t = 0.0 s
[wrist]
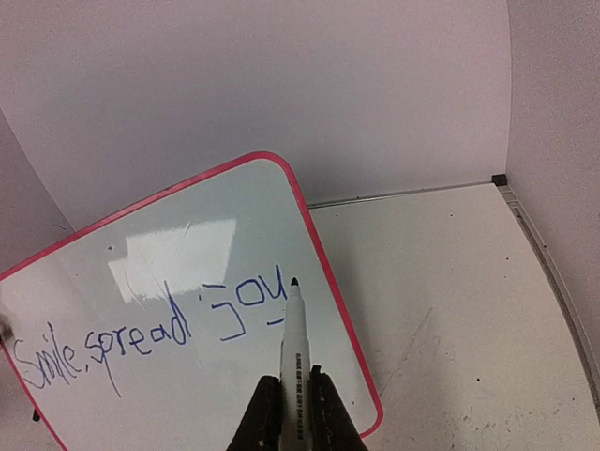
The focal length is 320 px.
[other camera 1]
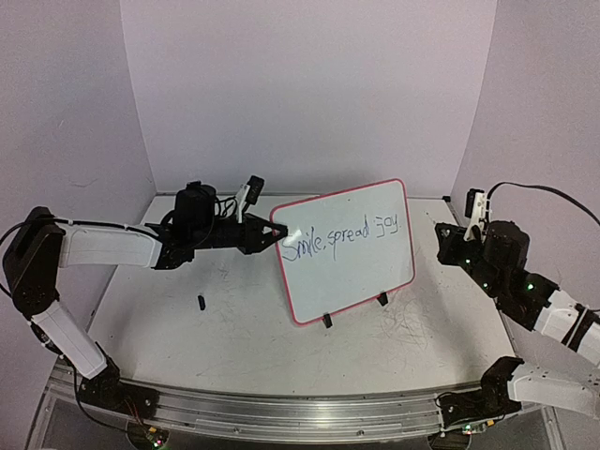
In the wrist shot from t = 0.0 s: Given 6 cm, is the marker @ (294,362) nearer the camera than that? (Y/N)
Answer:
N
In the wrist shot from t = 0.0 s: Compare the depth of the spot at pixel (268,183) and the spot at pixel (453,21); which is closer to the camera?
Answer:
The spot at pixel (268,183)
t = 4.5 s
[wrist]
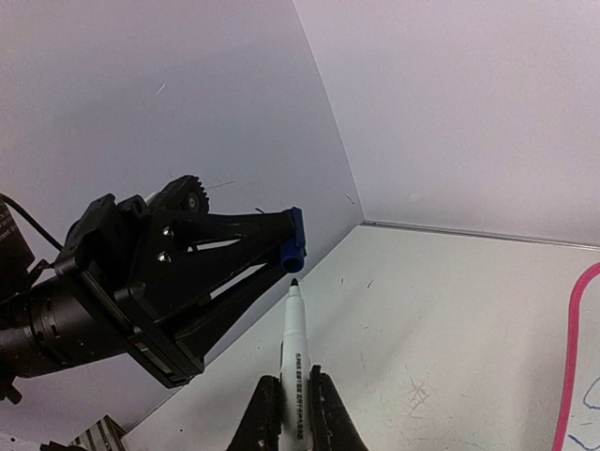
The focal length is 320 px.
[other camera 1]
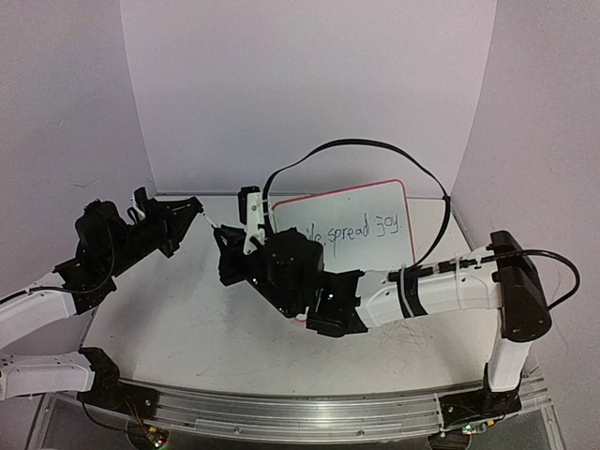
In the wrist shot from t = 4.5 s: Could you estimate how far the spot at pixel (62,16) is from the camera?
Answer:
About 33.3 cm
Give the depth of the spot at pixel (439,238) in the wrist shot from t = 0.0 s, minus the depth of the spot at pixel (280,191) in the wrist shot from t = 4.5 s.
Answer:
-20.2 cm
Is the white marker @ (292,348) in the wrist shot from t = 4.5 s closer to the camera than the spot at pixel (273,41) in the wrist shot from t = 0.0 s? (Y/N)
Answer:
Y
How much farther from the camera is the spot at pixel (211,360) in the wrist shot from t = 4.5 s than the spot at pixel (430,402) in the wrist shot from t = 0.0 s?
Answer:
26.5 cm
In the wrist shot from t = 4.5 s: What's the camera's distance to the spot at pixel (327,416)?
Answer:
About 6.8 cm
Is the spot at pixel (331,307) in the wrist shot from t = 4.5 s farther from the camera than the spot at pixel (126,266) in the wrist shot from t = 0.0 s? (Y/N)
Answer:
Y
